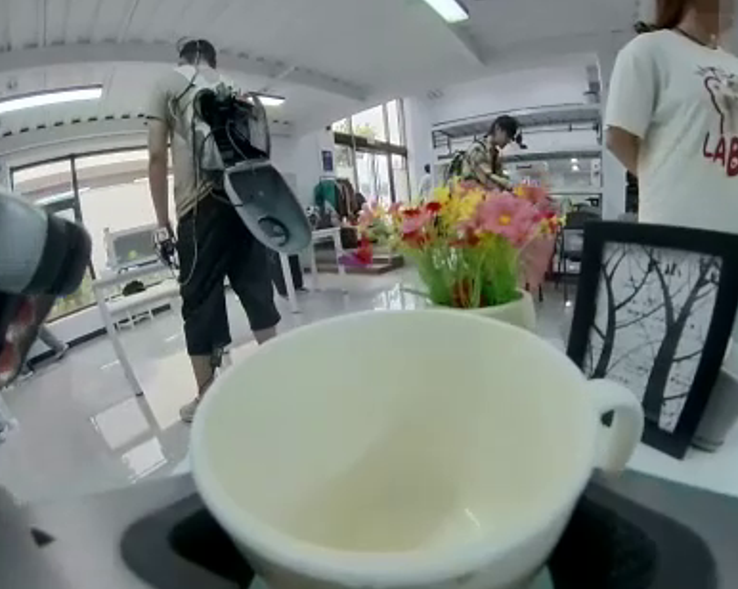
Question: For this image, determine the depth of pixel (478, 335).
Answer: 0.10m

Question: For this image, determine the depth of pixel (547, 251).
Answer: 1.82m

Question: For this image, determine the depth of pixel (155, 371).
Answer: 1.91m

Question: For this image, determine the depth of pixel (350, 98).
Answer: 3.85m

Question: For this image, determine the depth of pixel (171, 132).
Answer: 0.99m

